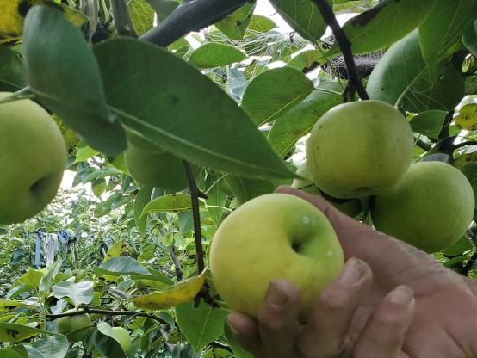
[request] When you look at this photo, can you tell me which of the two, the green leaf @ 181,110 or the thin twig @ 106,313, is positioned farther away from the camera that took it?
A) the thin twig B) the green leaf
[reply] A)
